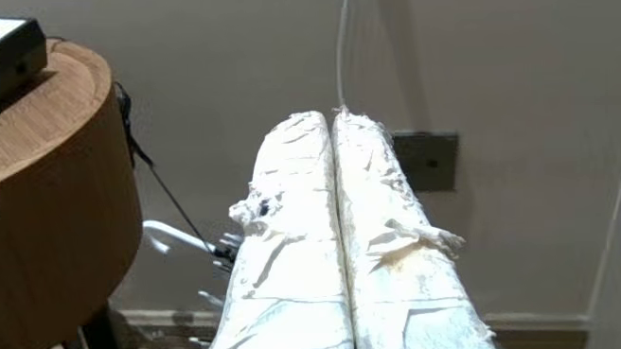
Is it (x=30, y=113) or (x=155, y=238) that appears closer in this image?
(x=30, y=113)

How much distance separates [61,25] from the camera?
75.1 cm

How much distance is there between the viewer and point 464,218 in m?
0.90

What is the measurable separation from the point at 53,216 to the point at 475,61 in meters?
0.53

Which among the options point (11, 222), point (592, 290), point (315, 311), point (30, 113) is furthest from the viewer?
point (592, 290)

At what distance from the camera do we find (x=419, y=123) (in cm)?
80.9

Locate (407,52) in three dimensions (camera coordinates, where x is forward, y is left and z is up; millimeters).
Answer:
(754, -116, 149)

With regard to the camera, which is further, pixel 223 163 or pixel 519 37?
pixel 223 163

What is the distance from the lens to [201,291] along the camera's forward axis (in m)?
1.04

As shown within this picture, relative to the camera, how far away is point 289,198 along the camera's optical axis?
0.350ft

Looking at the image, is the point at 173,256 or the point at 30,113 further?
the point at 173,256

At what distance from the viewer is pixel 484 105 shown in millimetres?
790

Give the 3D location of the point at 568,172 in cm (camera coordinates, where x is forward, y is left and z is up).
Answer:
(84.0, -34.4, 0.2)

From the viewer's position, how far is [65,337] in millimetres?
484

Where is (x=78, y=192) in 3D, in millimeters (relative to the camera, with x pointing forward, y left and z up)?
(465, 182, -14)

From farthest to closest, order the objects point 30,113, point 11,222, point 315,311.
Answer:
point 30,113 > point 11,222 > point 315,311

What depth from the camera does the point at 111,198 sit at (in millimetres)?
509

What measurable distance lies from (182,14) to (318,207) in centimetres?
68.2

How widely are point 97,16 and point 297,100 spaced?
274 mm

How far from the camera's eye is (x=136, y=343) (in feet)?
3.56

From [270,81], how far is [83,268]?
0.38 metres

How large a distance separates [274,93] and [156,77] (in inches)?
6.09

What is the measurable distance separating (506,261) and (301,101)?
15.96 inches
